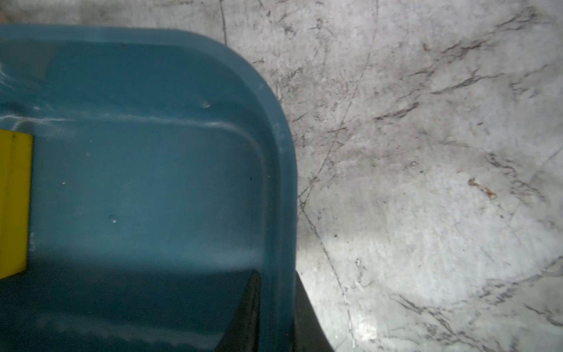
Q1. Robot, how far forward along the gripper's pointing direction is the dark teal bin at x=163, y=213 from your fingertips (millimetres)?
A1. approx. 44 mm

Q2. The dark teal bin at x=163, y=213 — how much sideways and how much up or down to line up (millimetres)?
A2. 76 mm left, 5 mm up

